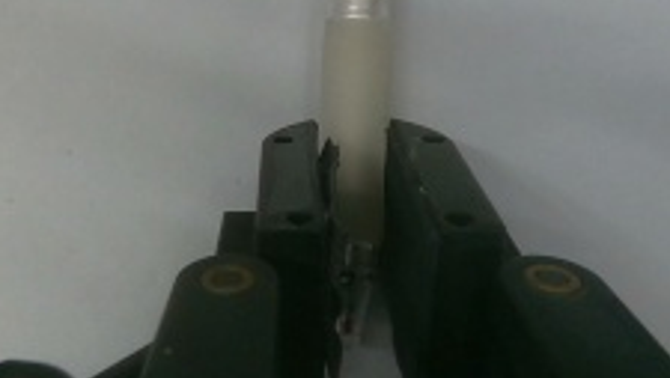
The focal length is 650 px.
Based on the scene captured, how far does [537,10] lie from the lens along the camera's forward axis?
0.411 ft

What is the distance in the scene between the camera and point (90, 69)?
121mm

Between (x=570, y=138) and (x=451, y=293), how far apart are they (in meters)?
0.057

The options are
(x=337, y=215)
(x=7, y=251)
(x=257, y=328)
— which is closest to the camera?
(x=257, y=328)

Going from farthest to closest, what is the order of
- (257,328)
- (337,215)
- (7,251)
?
(7,251)
(337,215)
(257,328)

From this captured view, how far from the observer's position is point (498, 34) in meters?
0.124

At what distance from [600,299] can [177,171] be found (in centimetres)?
7.4

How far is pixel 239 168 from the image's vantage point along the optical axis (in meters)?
0.117

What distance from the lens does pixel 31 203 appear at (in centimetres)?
11.5

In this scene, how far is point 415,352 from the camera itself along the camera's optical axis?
0.080 metres

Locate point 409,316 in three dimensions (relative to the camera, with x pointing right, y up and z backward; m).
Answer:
(0.009, -0.016, -0.082)

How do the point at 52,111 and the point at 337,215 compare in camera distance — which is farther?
the point at 52,111

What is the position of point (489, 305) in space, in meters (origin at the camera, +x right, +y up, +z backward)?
(0.017, -0.013, -0.075)

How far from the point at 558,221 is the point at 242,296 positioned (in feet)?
0.220

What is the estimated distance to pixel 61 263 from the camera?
0.112 metres

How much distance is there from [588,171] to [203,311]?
79 millimetres

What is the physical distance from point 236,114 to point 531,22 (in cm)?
5.9

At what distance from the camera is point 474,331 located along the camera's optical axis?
0.253 feet

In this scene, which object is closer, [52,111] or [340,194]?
[340,194]

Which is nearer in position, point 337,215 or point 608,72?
point 337,215

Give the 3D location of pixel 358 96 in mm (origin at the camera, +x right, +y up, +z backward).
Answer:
(3, 14, -96)

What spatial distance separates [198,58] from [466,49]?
51mm

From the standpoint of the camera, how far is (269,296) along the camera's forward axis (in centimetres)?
6.9
